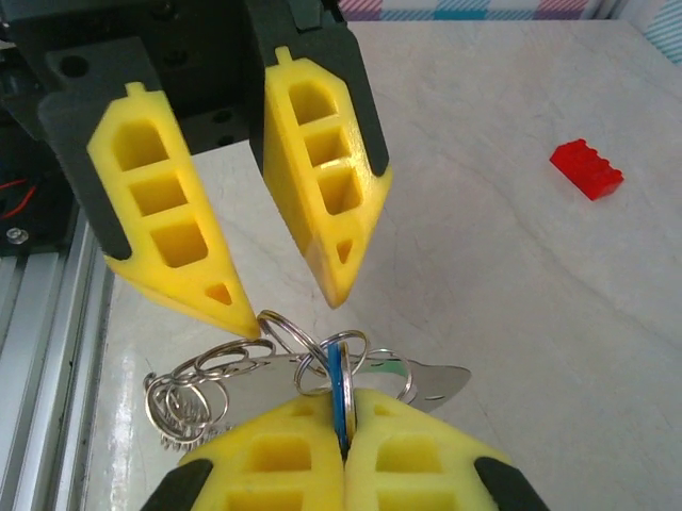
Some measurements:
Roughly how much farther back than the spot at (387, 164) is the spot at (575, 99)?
39.9 cm.
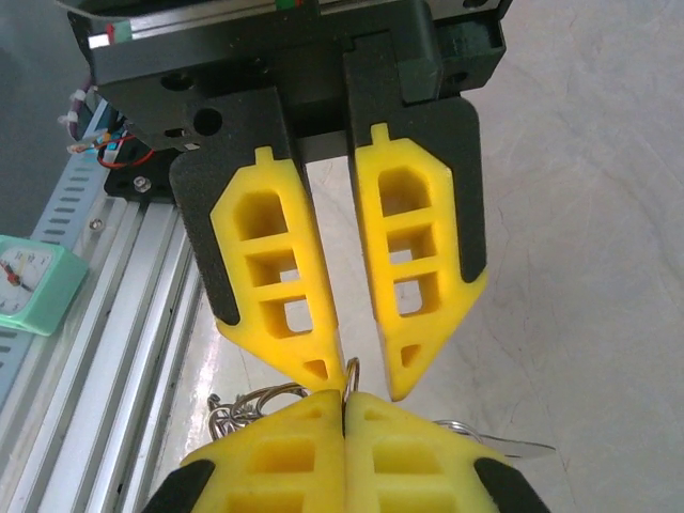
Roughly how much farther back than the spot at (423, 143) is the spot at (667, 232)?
24.3 cm.
